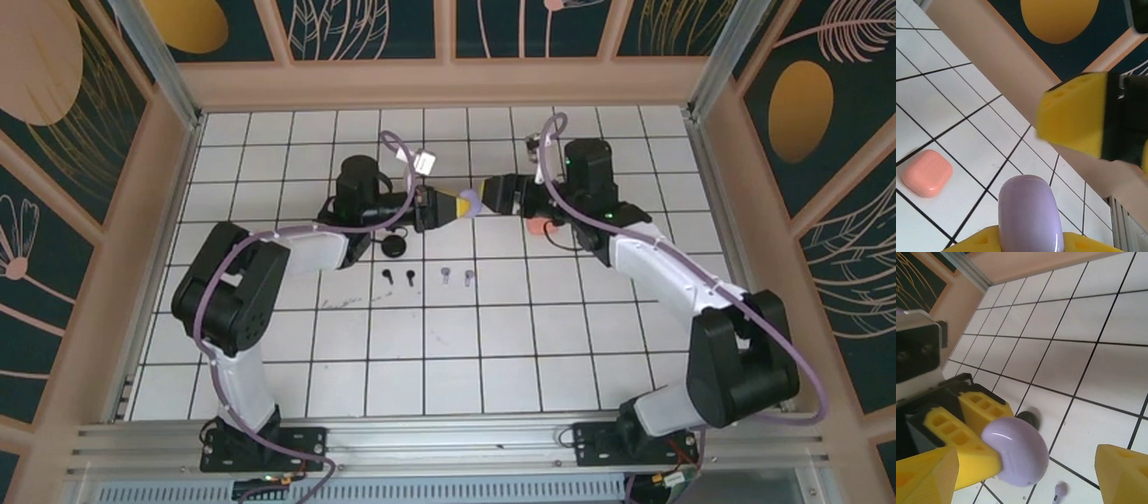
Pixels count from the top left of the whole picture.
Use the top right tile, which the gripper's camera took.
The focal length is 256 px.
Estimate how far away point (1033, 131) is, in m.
0.604
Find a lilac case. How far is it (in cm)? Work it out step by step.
Pixel: (1027, 214)
Opposite edges: (1000, 242), (1062, 237)
Size in pixels = √((1062 − 1000)² + (242 − 237)²) = 62 px
Real size ≈ 1.8 cm
Distance = focal length × real size / size in pixels = 256 × 1.8 / 62 = 7.4 cm
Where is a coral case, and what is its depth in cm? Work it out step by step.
Pixel: (926, 173)
Opposite edges: (912, 162), (944, 185)
Size in pixels = √((944 − 912)² + (185 − 162)²) = 39 px
Real size ≈ 4.2 cm
Distance = focal length × real size / size in pixels = 256 × 4.2 / 39 = 27.6 cm
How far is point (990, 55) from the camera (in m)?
0.649
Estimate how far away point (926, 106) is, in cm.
37.9
